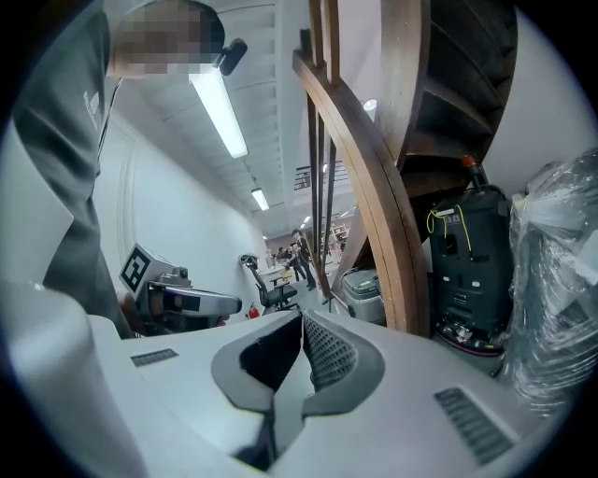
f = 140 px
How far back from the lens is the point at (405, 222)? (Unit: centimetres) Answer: 47.9 centimetres
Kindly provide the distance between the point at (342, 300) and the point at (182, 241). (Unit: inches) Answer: 83.7 inches
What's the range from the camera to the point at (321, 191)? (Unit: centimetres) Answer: 131.6 centimetres
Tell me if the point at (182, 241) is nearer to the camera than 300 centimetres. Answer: yes
